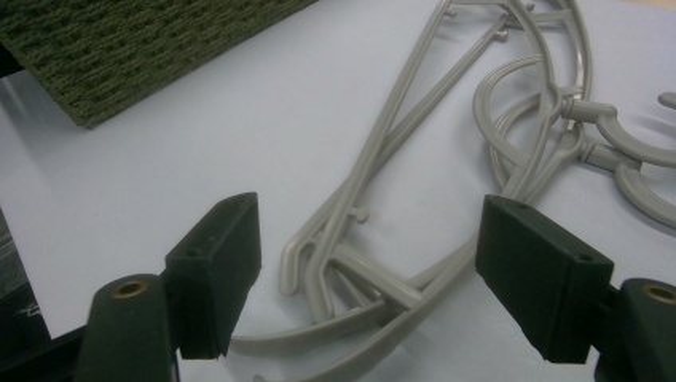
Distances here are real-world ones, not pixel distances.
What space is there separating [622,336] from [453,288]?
114 mm

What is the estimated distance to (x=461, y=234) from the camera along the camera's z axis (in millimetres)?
190

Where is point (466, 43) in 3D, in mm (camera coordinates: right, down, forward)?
(115, -132, 309)

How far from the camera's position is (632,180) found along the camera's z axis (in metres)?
0.187

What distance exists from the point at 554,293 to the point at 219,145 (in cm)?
24.3

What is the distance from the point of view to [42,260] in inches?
8.58

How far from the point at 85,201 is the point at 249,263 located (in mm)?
222

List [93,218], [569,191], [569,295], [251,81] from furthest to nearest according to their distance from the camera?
[251,81] → [93,218] → [569,191] → [569,295]

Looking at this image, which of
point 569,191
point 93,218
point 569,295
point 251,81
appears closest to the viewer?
point 569,295

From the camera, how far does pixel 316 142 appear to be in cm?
25.2

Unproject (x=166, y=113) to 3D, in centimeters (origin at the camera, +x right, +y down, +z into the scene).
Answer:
(-14.9, -6.7, 30.0)

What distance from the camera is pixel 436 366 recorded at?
15.1cm

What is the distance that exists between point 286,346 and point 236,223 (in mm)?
99

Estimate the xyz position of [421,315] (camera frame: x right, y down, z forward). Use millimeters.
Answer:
(38, 57, 158)

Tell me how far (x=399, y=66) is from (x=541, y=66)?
0.108 m

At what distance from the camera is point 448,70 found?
11.30 inches

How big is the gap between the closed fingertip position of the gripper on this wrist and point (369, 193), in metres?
0.105

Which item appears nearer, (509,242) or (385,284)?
(509,242)

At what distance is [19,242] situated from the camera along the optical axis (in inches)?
9.03

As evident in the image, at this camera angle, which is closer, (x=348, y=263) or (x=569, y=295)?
(x=569, y=295)

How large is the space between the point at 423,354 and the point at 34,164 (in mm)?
325

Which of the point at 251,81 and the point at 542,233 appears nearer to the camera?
the point at 542,233

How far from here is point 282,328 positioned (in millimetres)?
170

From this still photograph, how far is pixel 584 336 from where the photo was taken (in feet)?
0.226

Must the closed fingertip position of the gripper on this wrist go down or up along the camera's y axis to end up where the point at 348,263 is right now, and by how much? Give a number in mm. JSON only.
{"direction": "down", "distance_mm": 30}

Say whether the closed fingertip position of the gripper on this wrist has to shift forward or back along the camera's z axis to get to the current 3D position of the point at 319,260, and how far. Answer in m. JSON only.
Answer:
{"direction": "forward", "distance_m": 0.067}

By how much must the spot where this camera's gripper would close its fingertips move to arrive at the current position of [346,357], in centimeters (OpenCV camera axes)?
(-0.5, 6.6, 3.9)
